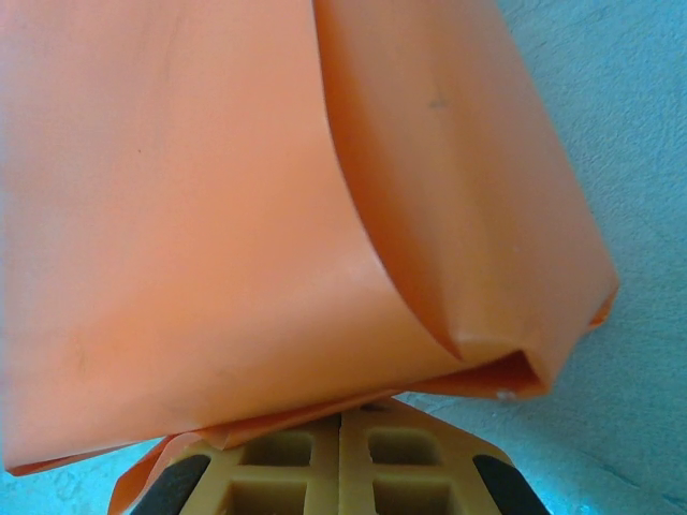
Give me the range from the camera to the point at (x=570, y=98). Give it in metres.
0.094 metres
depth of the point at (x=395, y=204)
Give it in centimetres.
5.7 centimetres
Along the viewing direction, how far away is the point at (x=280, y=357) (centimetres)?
6.1 centimetres
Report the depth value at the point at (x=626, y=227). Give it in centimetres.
8.6 centimetres
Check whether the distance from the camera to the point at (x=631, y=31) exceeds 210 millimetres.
No
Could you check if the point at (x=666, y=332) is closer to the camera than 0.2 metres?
Yes
